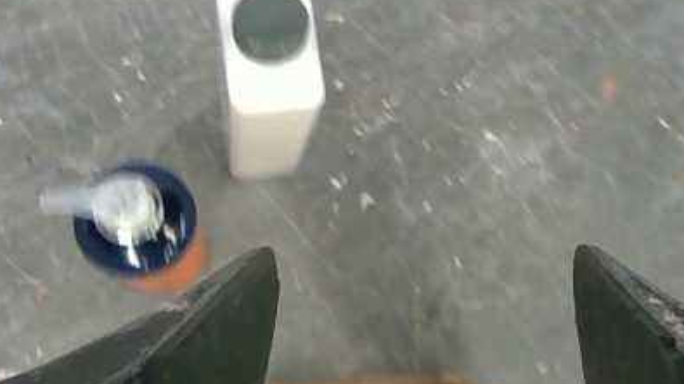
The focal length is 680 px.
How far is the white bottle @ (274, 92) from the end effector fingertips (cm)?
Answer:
20 cm.
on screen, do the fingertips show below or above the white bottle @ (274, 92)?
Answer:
Below.
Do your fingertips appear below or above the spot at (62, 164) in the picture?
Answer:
Below.
